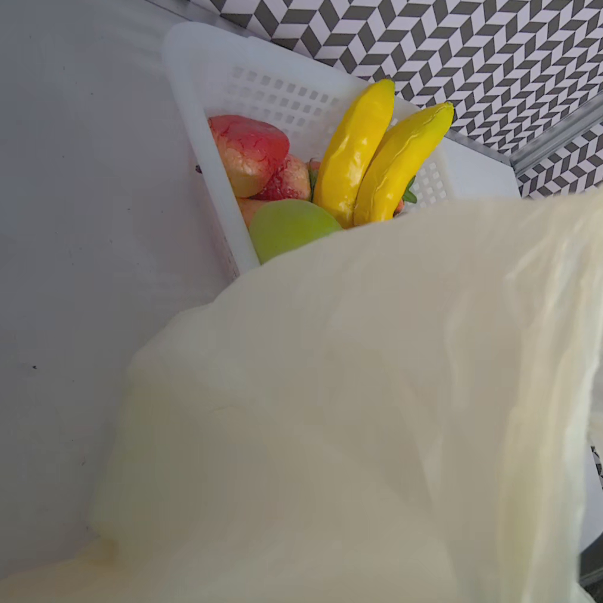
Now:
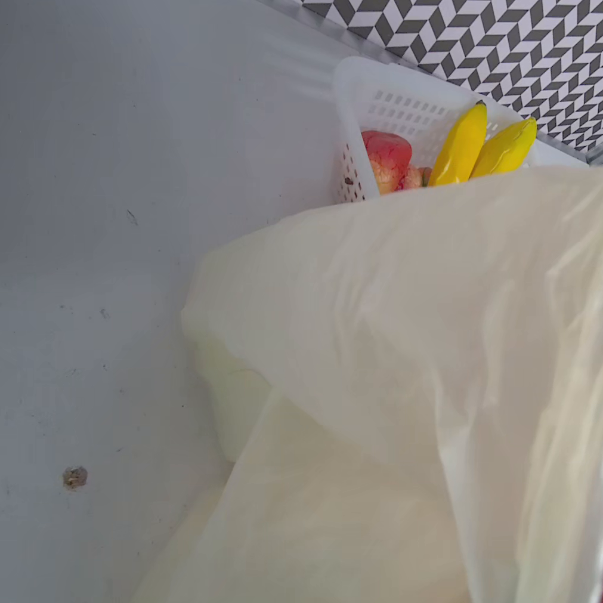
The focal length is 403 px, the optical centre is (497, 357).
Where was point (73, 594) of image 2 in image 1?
out of view
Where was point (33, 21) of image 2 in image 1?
out of view
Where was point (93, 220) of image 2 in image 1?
out of view
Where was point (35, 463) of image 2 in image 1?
out of view
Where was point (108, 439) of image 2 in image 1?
out of view
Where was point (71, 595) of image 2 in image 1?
out of view
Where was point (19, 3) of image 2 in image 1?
out of view
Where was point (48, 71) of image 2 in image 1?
out of view
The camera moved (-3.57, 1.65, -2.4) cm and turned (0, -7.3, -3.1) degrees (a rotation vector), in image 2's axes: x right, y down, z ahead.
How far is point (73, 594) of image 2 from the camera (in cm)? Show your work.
Match in image 1: out of view, so can't triangulate
Estimated depth ≈ 23.1 cm
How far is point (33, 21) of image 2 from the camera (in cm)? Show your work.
Match in image 1: out of view, so can't triangulate
Estimated depth ≈ 27.3 cm
